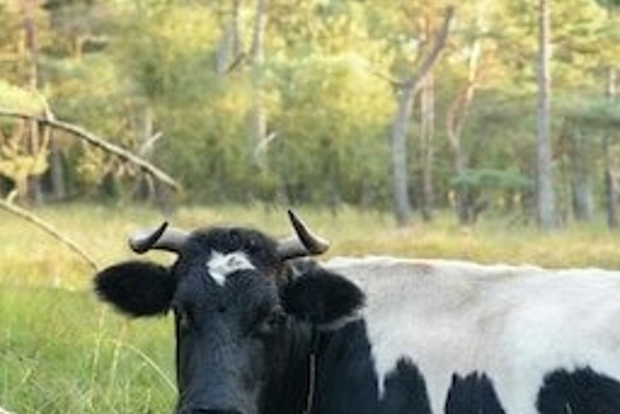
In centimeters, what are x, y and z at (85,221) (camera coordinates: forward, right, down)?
(2351, -437, 31)

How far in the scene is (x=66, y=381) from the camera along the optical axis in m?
7.19

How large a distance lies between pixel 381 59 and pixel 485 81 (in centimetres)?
424

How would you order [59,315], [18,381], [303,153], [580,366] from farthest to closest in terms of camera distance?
[303,153] → [59,315] → [18,381] → [580,366]

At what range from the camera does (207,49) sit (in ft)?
118

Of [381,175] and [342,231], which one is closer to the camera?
[342,231]

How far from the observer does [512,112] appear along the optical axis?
4557 centimetres

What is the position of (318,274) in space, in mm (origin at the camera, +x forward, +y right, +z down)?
(3919, 30, 228)

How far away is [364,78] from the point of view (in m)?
36.4

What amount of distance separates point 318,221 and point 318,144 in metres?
12.8

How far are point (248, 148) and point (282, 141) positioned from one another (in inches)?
201

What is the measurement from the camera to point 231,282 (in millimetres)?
3933

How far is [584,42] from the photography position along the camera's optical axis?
117 feet

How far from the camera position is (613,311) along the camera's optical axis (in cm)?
356

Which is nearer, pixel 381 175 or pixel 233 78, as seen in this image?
pixel 233 78

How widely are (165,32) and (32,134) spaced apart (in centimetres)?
499

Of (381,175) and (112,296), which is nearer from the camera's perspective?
(112,296)

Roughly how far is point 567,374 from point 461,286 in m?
0.60

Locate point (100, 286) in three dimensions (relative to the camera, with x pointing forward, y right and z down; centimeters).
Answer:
(425, -74, 29)

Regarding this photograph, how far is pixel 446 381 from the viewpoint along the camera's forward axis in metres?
3.72

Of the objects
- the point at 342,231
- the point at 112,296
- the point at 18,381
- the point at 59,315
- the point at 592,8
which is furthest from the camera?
the point at 592,8

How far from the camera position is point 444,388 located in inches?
146

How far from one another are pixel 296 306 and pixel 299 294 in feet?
0.15
